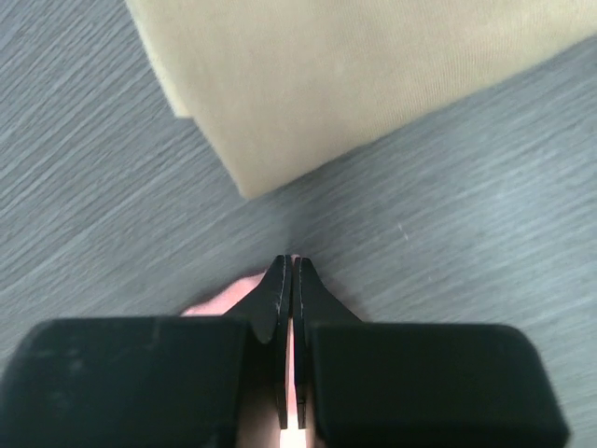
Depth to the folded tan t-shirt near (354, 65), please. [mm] Around 111 mm.
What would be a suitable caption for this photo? A dark gripper hovers over a grey wood-grain surface with a tan cloth and something pink on it.
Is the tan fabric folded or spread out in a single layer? The tan fabric looks folded, with more than one layer showing at its edge.
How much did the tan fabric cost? Can't tell from the photo.
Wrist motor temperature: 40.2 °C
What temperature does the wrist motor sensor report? The wrist motor sensor reports 40.2 °C.
